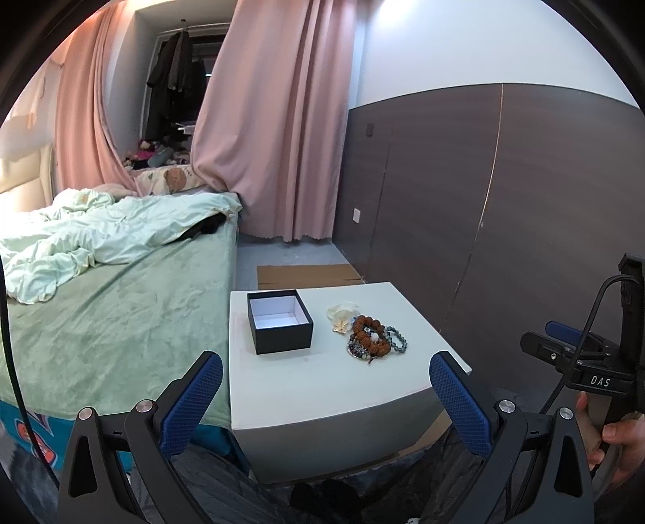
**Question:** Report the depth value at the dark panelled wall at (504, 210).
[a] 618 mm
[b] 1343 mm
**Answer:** [a] 618 mm

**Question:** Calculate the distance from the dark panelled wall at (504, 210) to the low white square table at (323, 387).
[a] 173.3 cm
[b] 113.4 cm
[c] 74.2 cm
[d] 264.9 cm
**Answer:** [c] 74.2 cm

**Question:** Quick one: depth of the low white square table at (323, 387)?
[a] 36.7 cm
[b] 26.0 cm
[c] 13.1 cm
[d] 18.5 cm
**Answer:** [a] 36.7 cm

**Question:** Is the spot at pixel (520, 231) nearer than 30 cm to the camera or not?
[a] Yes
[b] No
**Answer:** [b] No

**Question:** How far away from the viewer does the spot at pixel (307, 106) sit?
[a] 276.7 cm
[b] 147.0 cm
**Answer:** [b] 147.0 cm

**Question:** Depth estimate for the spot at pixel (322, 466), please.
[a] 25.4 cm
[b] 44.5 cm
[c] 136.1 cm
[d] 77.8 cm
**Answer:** [b] 44.5 cm

